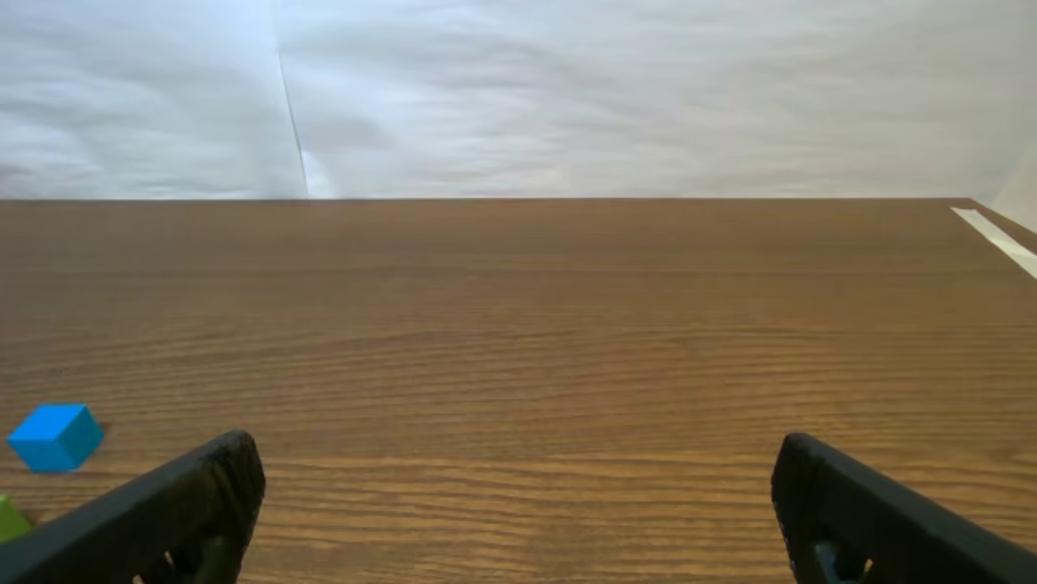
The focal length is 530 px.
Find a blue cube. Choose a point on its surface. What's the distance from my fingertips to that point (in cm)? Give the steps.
Where the fingertips would meet: at (517, 460), depth ~ 9.9 cm
Blue cube: at (55, 438), depth ~ 29.1 cm
Ahead = object depth - fingertip depth = 29.1 - 9.9 = 19.2 cm
Right of the fingertips ~ -25.4 cm
Down from the fingertips ~ 4.7 cm
Straight-line distance = sqrt(ahead**2 + right**2 + down**2) = sqrt(19.2**2 + (-25.4)**2 + 4.7**2) = 32.2 cm
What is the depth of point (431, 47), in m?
0.54
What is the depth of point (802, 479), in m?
0.09
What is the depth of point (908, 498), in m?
0.07
